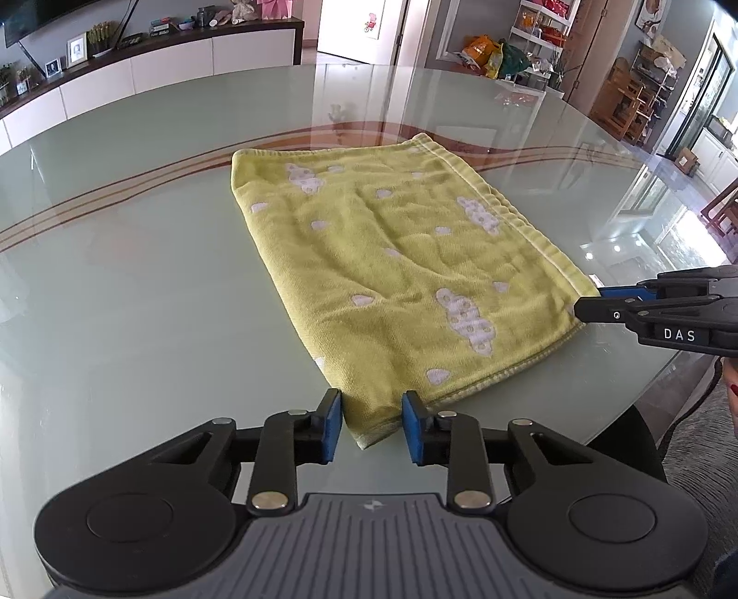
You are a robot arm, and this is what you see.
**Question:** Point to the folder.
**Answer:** I can't tell, because I don't see any folder.

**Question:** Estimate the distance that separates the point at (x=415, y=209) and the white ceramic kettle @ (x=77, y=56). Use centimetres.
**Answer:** I don't see the white ceramic kettle anywhere in the frame.

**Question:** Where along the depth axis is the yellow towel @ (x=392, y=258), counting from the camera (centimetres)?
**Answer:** Seen from the camera, the yellow towel @ (x=392, y=258) lies at a depth of 20 centimetres.

